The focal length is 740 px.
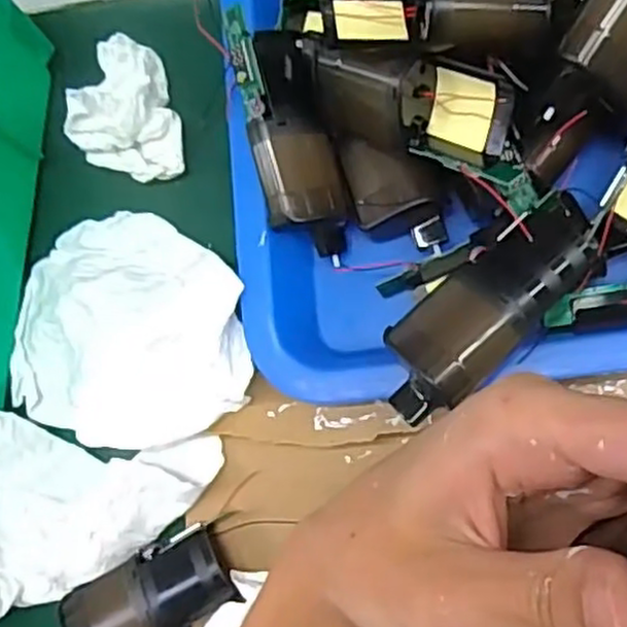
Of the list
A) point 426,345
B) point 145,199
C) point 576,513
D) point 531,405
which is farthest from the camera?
point 145,199

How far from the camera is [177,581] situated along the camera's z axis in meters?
0.303

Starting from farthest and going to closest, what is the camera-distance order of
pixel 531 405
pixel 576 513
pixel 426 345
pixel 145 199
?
pixel 145 199, pixel 426 345, pixel 576 513, pixel 531 405

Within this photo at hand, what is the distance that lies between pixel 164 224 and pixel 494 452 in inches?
9.01

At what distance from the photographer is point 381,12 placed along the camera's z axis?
0.278m

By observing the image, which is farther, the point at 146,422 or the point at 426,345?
the point at 146,422

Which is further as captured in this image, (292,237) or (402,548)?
(292,237)

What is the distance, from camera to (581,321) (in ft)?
0.871

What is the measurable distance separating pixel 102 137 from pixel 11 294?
0.085 m

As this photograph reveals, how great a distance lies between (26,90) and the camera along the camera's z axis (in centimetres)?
36.8

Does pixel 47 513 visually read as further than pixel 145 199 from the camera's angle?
No

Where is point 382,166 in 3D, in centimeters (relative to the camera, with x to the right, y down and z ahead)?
(3.0, -6.0, 31.5)

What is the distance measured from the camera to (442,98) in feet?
0.931

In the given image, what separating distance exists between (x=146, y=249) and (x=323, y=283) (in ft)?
0.279

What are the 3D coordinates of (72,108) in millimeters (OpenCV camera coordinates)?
(-101, -86, 340)

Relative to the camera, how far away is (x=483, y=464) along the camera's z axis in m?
0.170

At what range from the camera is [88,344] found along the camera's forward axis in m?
0.338

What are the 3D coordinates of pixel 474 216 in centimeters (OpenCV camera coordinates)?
(6.9, -4.0, 31.2)

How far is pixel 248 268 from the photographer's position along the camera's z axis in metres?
0.311

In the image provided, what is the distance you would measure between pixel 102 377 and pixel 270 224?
0.097m

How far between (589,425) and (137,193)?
10.35 inches

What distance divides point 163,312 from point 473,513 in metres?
0.181

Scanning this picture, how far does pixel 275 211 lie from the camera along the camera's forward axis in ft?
1.004
